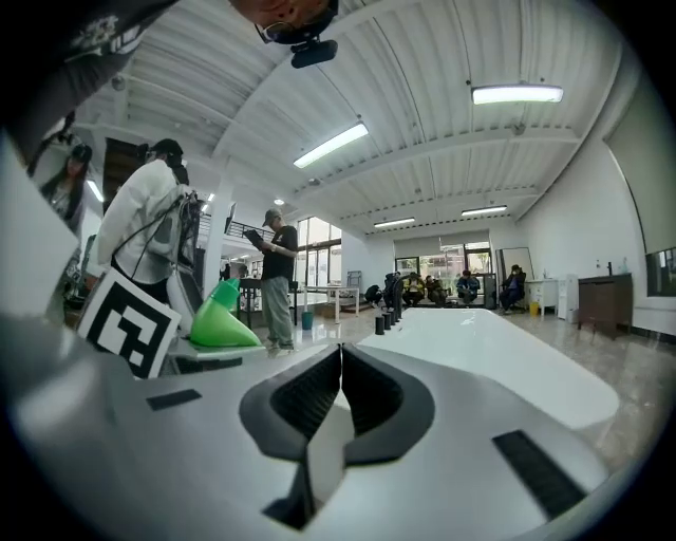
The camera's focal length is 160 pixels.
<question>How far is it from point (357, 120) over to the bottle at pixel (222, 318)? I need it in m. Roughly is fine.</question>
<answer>approximately 2.6 m</answer>
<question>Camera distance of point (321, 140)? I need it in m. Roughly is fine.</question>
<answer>approximately 2.1 m</answer>
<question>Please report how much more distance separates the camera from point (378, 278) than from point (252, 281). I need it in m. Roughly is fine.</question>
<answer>approximately 3.5 m</answer>
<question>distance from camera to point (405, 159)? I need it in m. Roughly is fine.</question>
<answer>approximately 2.2 m</answer>
